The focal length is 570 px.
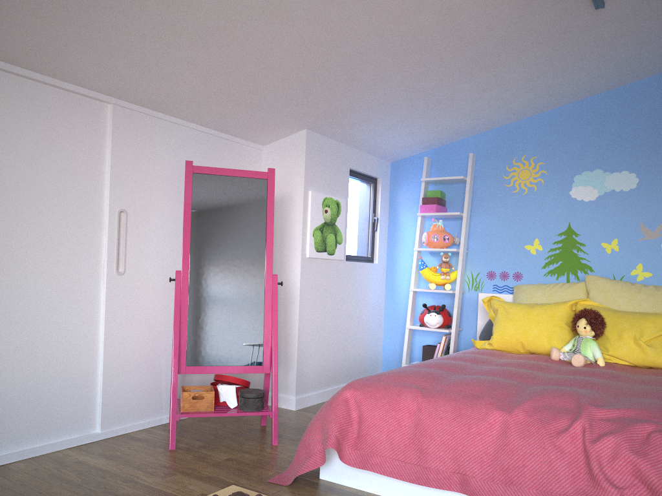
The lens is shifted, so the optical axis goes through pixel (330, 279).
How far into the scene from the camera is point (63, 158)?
274 cm

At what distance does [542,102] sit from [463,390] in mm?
2425

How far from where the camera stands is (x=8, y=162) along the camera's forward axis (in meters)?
2.53

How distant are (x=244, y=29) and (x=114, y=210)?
1.15 m

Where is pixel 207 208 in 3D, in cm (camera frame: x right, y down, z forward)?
(-67, -38, 310)

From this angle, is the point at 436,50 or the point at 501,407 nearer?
the point at 501,407

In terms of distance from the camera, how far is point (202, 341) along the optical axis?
3044mm

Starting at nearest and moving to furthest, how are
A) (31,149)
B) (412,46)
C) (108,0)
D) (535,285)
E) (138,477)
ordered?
(108,0)
(138,477)
(31,149)
(412,46)
(535,285)

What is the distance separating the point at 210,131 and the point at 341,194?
106cm

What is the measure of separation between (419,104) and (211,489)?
8.44 feet

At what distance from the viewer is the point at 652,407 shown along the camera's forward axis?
2.11 meters

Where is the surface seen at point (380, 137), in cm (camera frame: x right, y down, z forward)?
(35, -102, 410)

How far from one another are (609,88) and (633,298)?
1.44 m

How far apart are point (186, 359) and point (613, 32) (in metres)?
2.86

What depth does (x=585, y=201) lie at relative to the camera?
394 cm

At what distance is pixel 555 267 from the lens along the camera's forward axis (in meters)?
4.04

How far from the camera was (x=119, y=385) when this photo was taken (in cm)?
305

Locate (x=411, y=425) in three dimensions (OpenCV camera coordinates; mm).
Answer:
(323, 588, 2297)

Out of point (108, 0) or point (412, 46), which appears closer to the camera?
point (108, 0)

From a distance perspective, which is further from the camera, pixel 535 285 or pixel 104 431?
pixel 535 285

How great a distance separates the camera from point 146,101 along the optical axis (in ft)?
9.91

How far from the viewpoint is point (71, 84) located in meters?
2.73

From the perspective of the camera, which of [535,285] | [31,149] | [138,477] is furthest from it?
[535,285]
